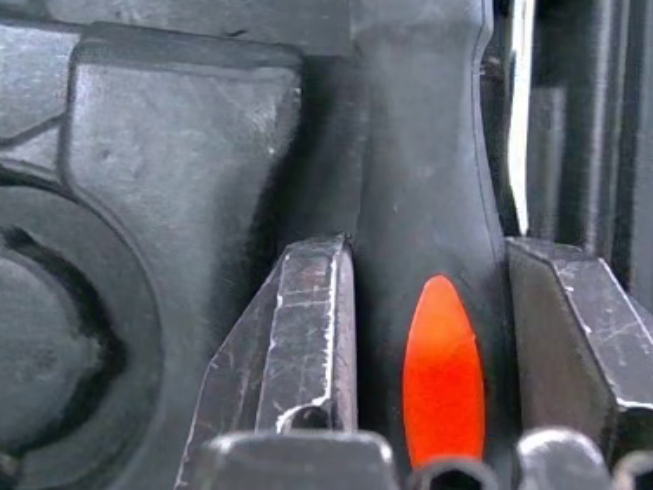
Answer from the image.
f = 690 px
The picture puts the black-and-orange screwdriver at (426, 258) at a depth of 3 in.
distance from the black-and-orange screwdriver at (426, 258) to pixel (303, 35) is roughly 2 in
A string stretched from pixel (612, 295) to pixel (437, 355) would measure 1 in.
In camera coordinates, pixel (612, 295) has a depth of 3 in.
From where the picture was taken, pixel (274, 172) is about 4 in away.
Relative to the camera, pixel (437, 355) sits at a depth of 3 in.
